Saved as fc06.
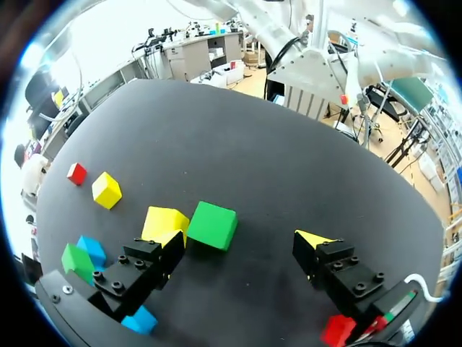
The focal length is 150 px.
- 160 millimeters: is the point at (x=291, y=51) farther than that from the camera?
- yes
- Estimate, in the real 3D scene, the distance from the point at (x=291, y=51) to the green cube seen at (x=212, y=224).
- about 529 millimeters
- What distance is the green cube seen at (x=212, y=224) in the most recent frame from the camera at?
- about 107 millimeters
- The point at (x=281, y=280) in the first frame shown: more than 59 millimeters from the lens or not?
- yes
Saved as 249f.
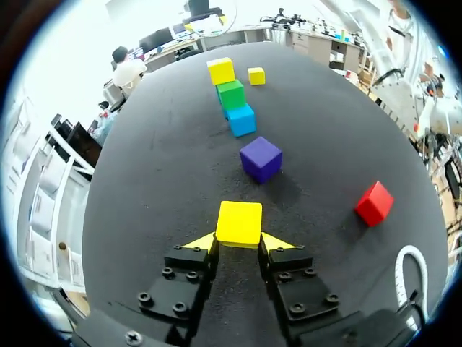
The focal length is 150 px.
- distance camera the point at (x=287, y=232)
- about 131 millimeters
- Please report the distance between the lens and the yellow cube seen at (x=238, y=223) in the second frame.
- about 103 millimeters
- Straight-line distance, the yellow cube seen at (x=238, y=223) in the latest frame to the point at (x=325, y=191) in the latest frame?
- about 104 millimeters
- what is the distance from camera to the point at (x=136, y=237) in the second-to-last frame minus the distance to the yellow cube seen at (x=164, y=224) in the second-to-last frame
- about 28 millimeters
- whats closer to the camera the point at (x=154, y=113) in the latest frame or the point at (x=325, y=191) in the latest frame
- the point at (x=325, y=191) in the latest frame
